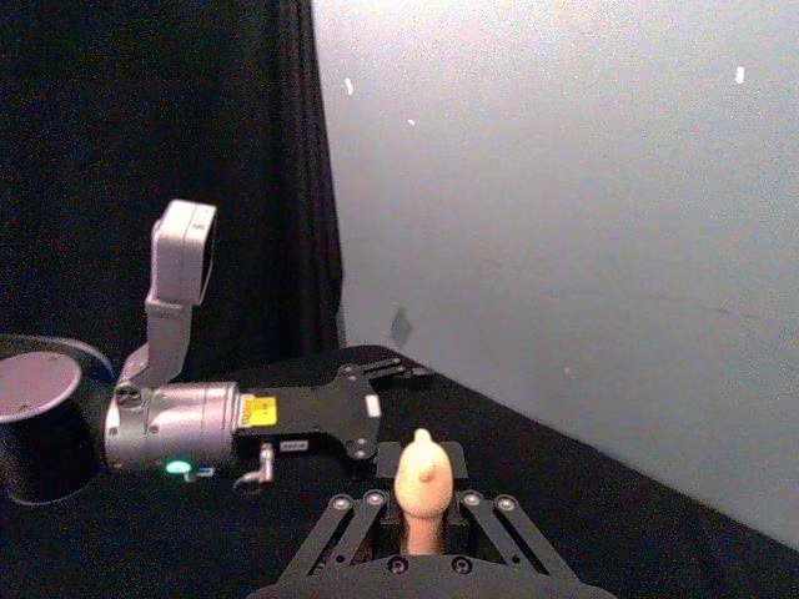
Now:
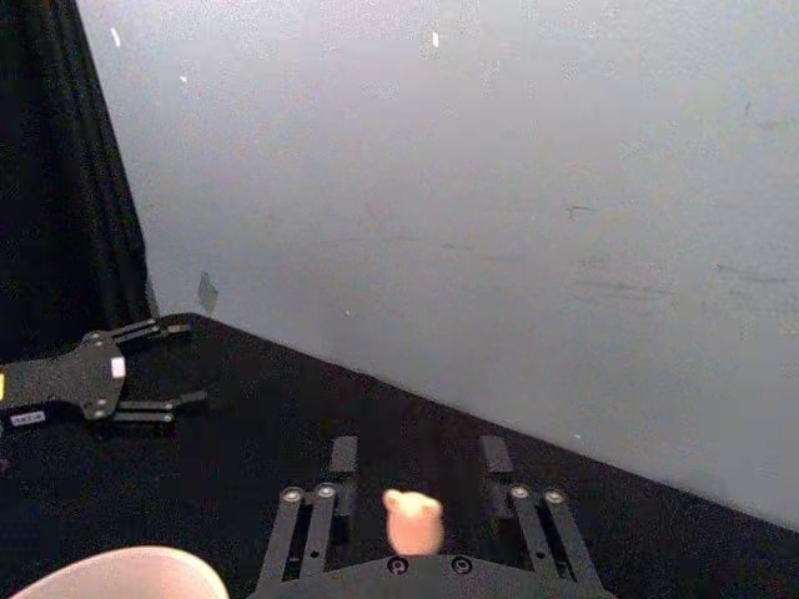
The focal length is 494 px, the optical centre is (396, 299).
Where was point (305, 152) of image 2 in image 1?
[540, 197]
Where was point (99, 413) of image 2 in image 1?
[360, 453]
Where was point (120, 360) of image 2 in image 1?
[374, 398]
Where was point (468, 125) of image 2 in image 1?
[776, 173]
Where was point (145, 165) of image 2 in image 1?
[357, 202]
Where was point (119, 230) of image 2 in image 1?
[324, 261]
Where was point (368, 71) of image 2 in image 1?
[637, 114]
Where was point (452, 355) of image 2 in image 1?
[708, 438]
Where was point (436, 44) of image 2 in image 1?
[740, 80]
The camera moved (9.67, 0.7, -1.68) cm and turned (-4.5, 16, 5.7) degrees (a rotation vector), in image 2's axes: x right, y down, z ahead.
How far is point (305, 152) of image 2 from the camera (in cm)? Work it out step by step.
Match in image 1: (540, 197)
Lens distortion: small
Corrected for the turn = (540, 197) rotated by (4.5, -16, -5.7) degrees = (387, 153)
Parallax in x = 387 - 305 = 82 px
Pixels from centre = 387 - 396 = -9 px
Depth = (focal length * move right - pixels from centre * move ahead) / parallax = (494 * 9.67 - (-9) * (-1.68)) / 82 = (4776.98 - 15.12) / 82 = 4761.86 / 82 = 58.1 cm
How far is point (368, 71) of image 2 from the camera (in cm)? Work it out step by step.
Match in image 1: (637, 114)
Lens distortion: small
Corrected for the turn = (637, 114) rotated by (4.5, -16, -5.7) degrees = (469, 71)
Parallax in x = 469 - 368 = 101 px
Pixels from centre = 469 - 396 = 73 px
Depth = (focal length * move right - pixels from centre * move ahead) / parallax = (494 * 9.67 - 73 * (-1.68)) / 101 = (4776.98 - (-122.64)) / 101 = 4899.62 / 101 = 48.5 cm
